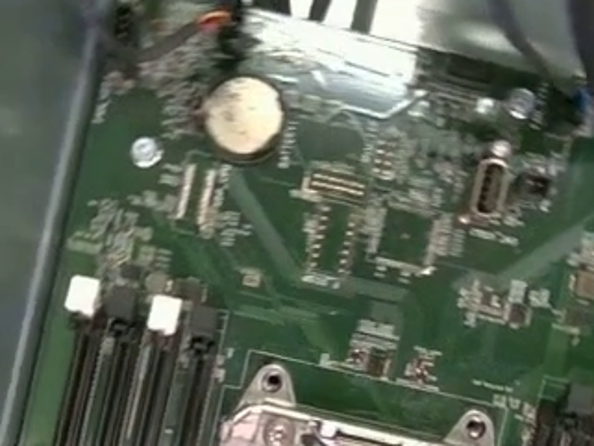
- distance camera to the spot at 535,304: 7.8 inches
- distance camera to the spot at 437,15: 8.7 inches
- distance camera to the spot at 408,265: 7.8 inches
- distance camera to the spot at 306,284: 7.8 inches
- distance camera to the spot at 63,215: 7.8 inches
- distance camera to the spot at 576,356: 7.7 inches
